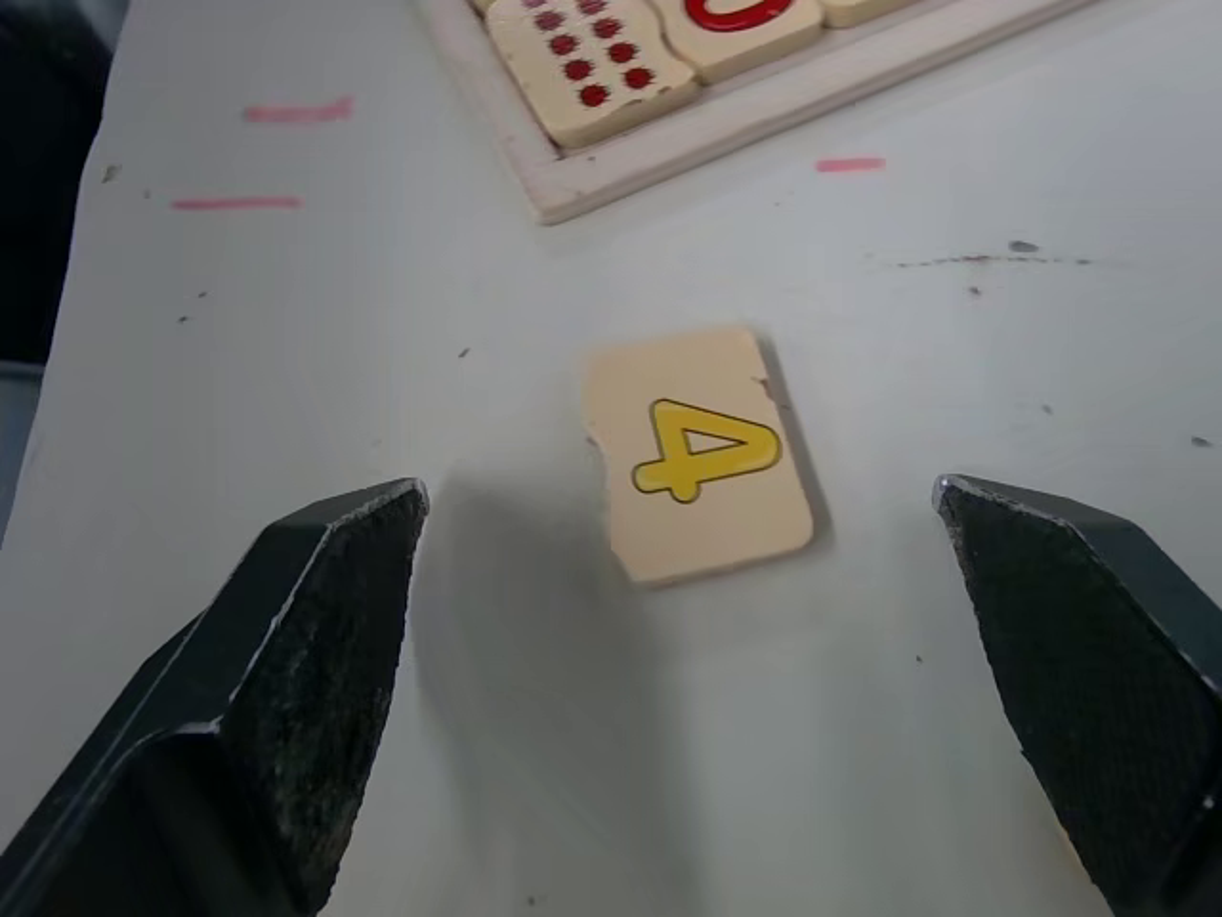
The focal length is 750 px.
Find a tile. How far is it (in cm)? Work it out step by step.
Location: (707, 497)
Opposite edges: (666, 338), (720, 568)
Size in pixels = sqrt((720 - 666)**2 + (568 - 338)**2) = 236 px
Physical size ~ 3.6 cm
Distance = focal length * physical size / size in pixels = 750 * 3.6 / 236 = 11.4 cm
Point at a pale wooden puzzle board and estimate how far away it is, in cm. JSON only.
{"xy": [860, 62], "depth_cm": 13.1}
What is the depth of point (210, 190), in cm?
13.3
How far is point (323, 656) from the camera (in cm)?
6.9
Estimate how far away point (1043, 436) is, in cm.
10.8
